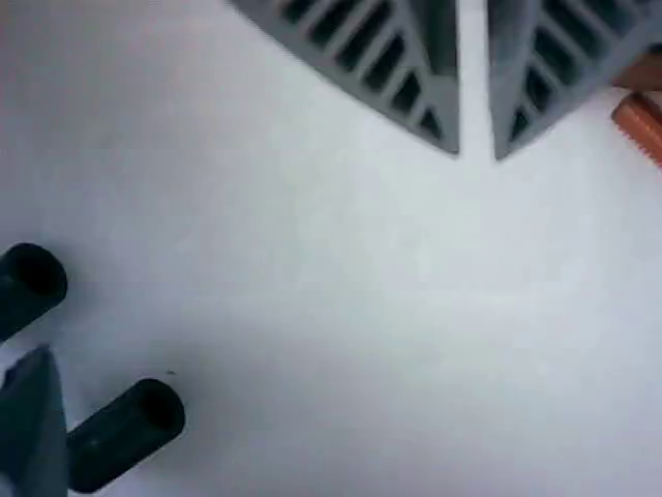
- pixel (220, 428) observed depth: 7.8 inches
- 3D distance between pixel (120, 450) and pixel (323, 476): 3.2 inches
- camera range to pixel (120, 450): 7.2 inches
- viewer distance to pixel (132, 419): 7.3 inches
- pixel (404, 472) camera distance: 7.7 inches
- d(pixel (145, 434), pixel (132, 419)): 0.3 inches
